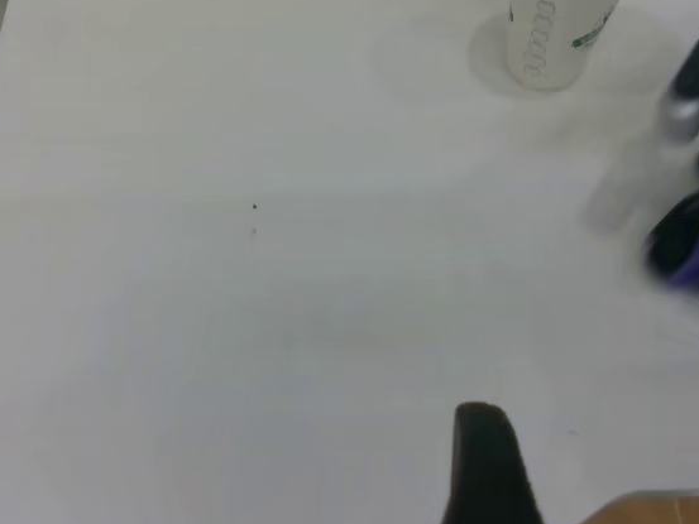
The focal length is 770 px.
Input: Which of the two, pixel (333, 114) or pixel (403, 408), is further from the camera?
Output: pixel (333, 114)
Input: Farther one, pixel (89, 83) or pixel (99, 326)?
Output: pixel (89, 83)
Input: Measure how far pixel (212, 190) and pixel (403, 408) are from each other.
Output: 8.3 inches
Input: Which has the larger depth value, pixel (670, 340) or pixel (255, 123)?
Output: pixel (255, 123)
